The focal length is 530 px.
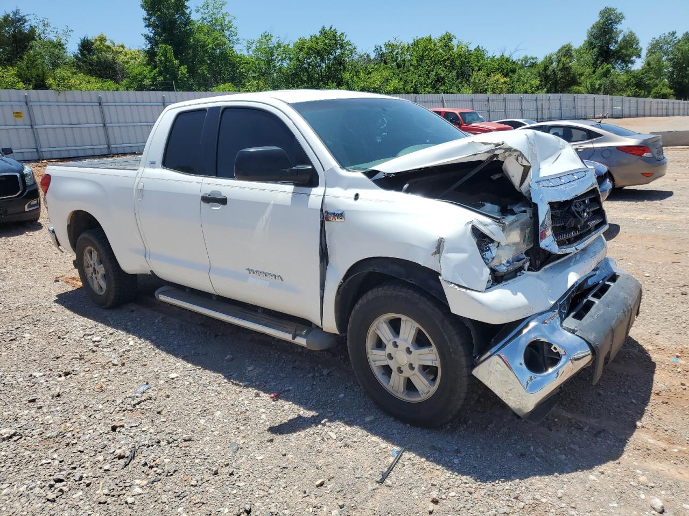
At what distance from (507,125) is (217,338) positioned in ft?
51.8

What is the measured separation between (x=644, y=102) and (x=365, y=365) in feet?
201

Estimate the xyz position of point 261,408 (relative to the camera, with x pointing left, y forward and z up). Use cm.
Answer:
(57, 371, -104)

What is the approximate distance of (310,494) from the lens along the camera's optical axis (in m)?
2.85

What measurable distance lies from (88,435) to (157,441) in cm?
49

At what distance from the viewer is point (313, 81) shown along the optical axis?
128 feet

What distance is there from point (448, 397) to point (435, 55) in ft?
146

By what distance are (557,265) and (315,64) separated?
124 ft

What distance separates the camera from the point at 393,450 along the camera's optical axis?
313 centimetres

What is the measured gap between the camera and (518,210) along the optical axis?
10.4 ft

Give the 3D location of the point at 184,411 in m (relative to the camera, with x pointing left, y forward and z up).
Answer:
(1.11, 3.72, -1.07)

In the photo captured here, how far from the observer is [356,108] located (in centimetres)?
416

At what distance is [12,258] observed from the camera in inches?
324

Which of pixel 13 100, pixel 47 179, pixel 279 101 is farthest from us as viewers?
pixel 13 100

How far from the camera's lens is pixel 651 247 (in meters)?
6.90

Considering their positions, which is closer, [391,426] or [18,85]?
[391,426]

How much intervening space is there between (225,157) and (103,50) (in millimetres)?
71054

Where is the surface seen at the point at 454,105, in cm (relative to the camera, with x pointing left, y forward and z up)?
(-690, 3347, 960)

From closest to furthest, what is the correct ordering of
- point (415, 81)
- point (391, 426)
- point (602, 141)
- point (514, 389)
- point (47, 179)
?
1. point (514, 389)
2. point (391, 426)
3. point (47, 179)
4. point (602, 141)
5. point (415, 81)

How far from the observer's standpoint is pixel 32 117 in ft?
59.4

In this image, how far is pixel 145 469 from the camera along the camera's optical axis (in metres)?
3.13

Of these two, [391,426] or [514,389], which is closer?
[514,389]
